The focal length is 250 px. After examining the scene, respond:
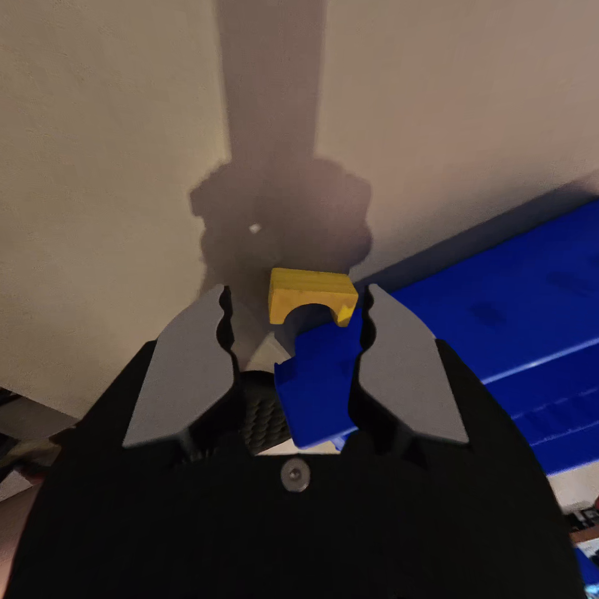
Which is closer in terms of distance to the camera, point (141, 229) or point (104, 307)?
point (141, 229)

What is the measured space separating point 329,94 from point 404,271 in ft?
0.437

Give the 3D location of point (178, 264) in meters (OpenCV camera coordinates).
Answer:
(-0.086, -0.025, 0.178)

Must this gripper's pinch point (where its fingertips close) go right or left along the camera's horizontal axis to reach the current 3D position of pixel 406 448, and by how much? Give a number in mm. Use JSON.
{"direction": "right", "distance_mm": 28}

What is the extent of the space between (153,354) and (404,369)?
0.267 feet

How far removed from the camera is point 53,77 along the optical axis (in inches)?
4.60

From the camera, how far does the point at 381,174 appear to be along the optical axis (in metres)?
0.161

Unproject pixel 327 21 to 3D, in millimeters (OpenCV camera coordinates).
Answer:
(13, -131, 118)

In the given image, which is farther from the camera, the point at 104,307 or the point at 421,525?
the point at 104,307

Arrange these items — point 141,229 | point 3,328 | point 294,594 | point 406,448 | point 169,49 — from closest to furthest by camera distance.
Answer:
1. point 294,594
2. point 406,448
3. point 169,49
4. point 141,229
5. point 3,328

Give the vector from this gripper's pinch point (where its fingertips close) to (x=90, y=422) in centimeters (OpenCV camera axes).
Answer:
(-5.1, 3.8, -8.2)

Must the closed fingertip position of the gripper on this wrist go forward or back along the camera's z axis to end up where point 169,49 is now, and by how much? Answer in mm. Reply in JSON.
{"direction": "back", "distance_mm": 28}

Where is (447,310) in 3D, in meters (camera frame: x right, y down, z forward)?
(0.103, 0.008, 0.176)

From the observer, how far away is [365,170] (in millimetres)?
159

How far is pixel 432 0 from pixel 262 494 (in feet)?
0.671

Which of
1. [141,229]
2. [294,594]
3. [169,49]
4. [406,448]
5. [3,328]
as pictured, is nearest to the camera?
[294,594]

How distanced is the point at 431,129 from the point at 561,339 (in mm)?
135

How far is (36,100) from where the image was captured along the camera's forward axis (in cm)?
12.1

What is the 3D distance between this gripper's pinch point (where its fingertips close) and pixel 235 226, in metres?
0.063

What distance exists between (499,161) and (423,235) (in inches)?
2.44

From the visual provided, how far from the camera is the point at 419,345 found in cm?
8.8

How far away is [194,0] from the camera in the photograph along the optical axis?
109 mm

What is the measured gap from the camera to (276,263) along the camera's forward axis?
18.8 cm

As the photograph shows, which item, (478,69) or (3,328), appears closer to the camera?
(478,69)

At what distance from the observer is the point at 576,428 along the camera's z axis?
246mm

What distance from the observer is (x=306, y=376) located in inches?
7.44

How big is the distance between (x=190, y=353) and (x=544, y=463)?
0.344 metres
